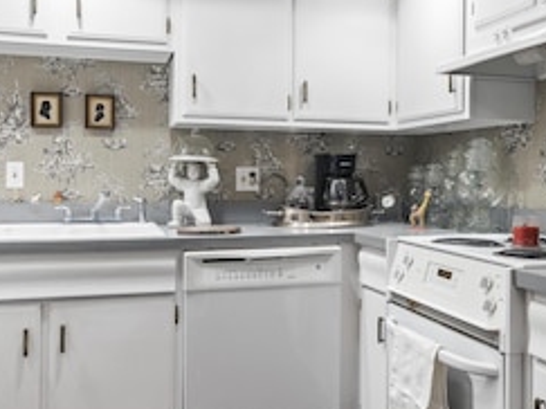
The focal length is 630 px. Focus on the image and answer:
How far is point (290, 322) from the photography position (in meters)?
2.54

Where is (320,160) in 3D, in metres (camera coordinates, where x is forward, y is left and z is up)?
(3.02, -0.24, 0.21)

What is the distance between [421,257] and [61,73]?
6.02 feet

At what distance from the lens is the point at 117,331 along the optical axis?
93.5 inches

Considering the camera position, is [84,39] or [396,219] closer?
[84,39]

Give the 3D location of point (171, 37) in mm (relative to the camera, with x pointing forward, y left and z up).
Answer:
(2733, 425, 719)

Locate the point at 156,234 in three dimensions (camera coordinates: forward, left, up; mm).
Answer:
(2499, 449, -119)

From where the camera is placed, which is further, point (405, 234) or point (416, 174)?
point (416, 174)

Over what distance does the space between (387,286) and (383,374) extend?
0.37 m

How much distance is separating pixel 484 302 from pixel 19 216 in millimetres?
2053

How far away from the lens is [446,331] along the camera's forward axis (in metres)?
1.87

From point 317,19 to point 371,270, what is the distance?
120 cm

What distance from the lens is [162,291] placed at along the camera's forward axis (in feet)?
7.96

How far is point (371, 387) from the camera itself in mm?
2503

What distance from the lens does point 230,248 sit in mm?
2459

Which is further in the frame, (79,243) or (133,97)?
(133,97)

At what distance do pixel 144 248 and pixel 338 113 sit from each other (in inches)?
43.5

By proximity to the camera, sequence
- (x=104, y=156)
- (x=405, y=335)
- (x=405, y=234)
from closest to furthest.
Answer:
1. (x=405, y=335)
2. (x=405, y=234)
3. (x=104, y=156)

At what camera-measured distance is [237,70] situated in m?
2.79

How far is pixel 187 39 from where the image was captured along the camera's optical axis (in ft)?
8.96

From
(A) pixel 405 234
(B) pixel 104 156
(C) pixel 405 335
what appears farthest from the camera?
(B) pixel 104 156

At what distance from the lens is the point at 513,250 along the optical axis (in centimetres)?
185

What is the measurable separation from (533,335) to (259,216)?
174 cm
